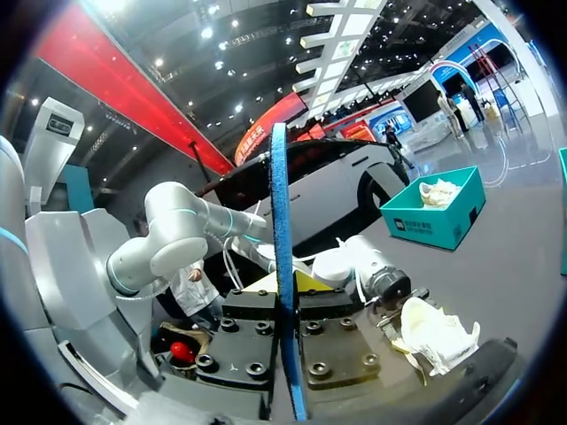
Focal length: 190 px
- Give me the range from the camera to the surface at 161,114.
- approximately 4.09 meters
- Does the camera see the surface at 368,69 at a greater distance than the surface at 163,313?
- yes
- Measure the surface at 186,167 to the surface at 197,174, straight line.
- approximately 0.46 meters
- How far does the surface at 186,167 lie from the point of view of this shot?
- approximately 5.62 meters
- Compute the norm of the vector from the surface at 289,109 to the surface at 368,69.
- approximately 4.13 meters
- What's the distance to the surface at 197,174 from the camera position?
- approximately 5.82 meters
